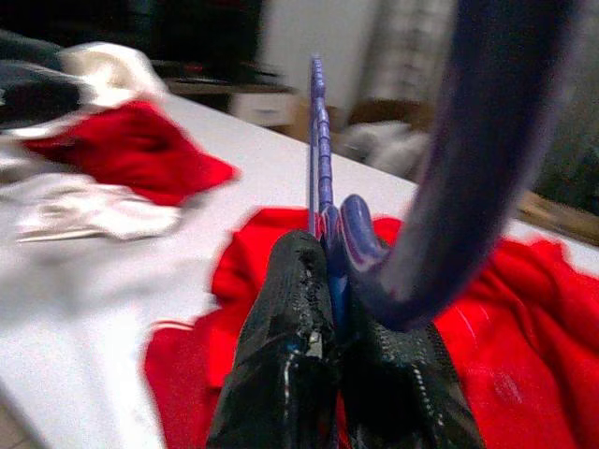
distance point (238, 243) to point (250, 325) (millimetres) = 201
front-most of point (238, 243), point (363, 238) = point (363, 238)
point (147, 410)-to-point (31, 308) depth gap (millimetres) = 54
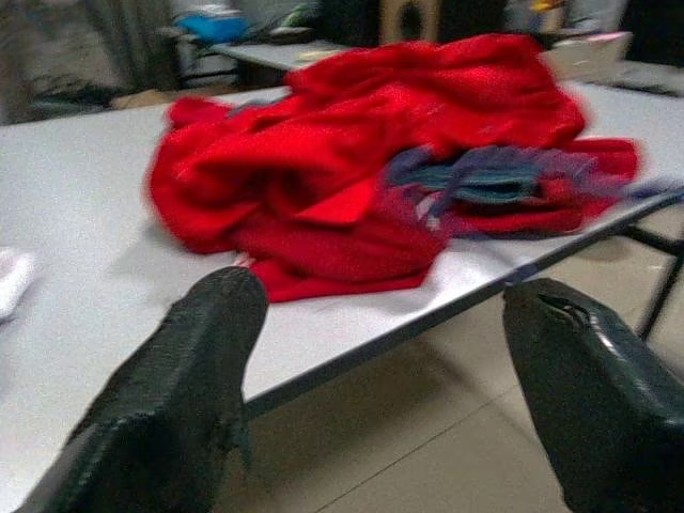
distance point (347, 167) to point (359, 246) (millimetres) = 68
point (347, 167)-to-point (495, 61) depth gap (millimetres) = 67
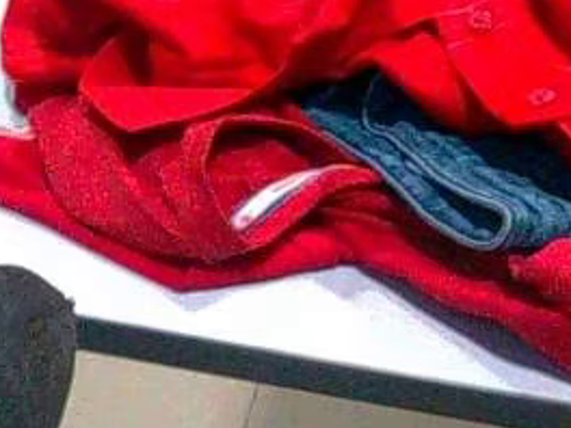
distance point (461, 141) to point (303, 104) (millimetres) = 67
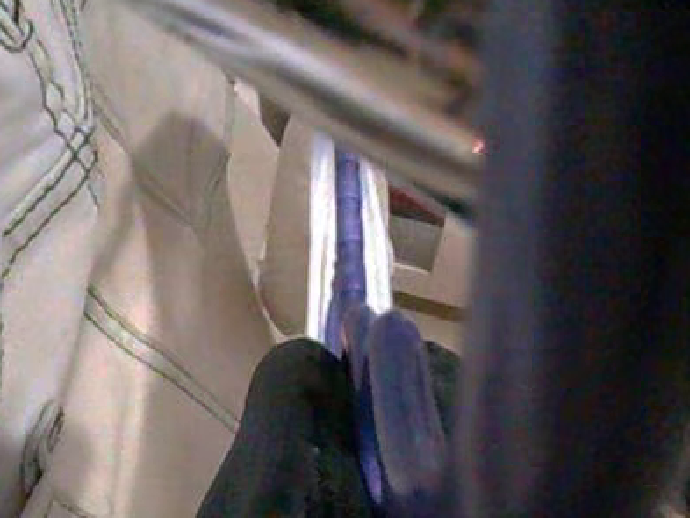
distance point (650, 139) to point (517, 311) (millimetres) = 17
